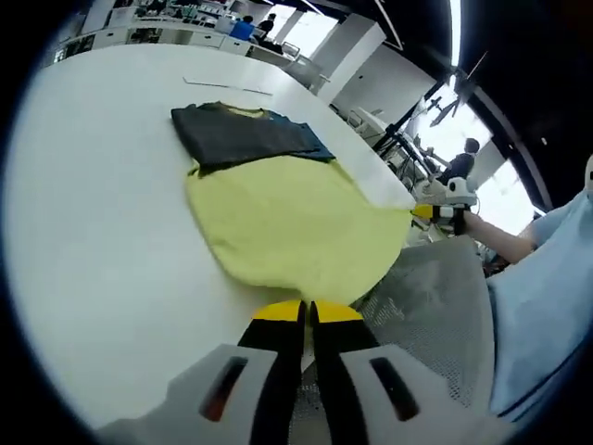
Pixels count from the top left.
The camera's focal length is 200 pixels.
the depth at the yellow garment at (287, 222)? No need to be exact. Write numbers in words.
Two hundred forty-six millimetres.

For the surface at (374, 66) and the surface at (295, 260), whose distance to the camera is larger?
The surface at (374, 66).

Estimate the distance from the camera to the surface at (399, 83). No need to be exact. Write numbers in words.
Three thousand seven hundred twenty-one millimetres.

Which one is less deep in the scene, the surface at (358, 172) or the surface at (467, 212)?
The surface at (467, 212).

